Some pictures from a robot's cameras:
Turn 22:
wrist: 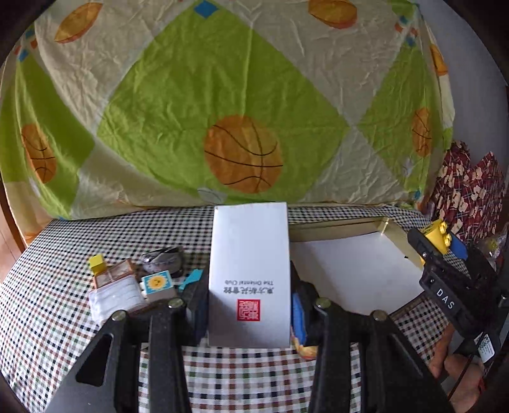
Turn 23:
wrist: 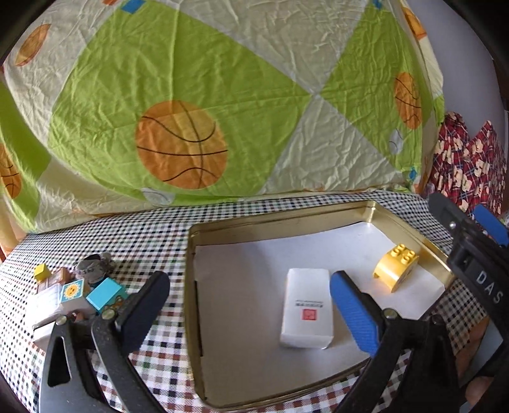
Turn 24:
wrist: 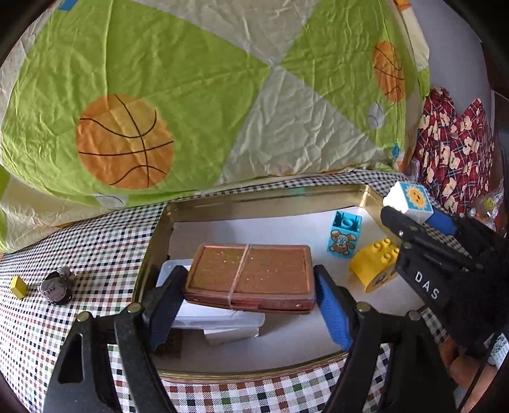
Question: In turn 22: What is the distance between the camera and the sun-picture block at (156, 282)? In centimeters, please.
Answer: 21.5 cm

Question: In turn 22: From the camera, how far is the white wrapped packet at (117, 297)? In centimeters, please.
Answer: 19.4 cm

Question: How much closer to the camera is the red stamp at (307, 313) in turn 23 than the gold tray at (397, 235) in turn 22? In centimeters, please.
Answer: 18.0 cm

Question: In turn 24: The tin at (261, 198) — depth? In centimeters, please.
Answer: 24.9 cm

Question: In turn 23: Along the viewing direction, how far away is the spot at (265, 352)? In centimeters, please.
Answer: 13.5 cm

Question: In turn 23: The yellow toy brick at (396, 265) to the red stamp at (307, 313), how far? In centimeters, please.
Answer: 11.1 cm

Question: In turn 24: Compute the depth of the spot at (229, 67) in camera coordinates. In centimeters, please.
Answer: 21.1 cm

